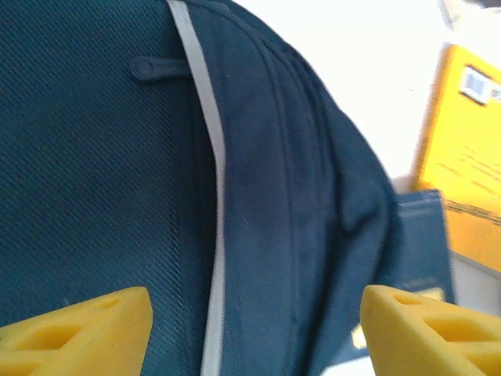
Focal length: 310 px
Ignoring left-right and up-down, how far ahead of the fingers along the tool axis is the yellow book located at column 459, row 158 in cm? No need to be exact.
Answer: Approximately 22 cm.
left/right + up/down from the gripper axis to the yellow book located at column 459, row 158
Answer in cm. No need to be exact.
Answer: Right by 20 cm and down by 3 cm.
